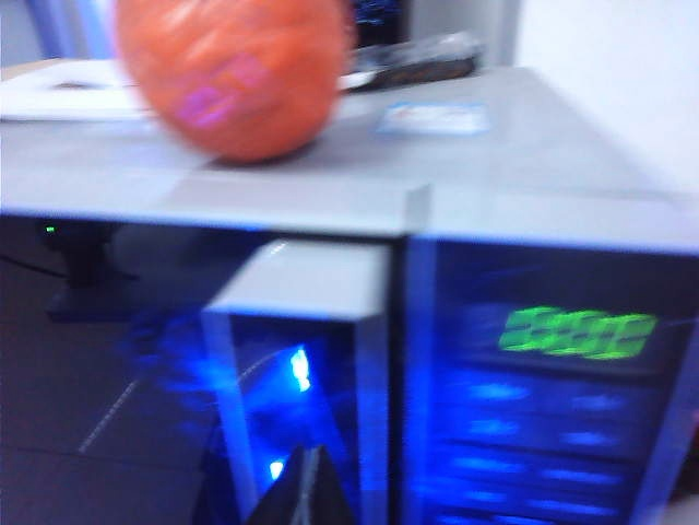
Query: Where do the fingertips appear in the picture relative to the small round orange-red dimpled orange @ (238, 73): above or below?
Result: below
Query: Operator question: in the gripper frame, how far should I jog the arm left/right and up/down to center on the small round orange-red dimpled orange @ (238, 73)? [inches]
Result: left by 1 in, up by 2 in
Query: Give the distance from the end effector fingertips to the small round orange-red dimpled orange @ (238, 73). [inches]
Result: 4 in
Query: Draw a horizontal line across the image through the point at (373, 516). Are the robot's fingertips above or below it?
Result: above
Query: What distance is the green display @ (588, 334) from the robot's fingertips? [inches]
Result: 3 in
